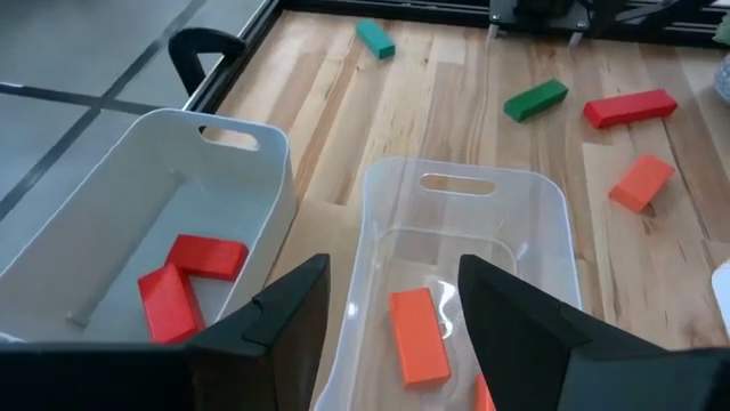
the green block at (541,97) relative to gripper: 182 millimeters to the right, then 32 millimeters up, then 330 millimeters forward
side offset from the jaws to the red block at (650,104): 296 millimeters to the right
pre-approach TCP alignment for the orange block at (422,349): 25 millimeters to the right, then 114 millimeters down
the red block at (650,104) range from camera: 397 millimeters
Wrist-cam up/down from the gripper axis toward the red block at (650,104): up
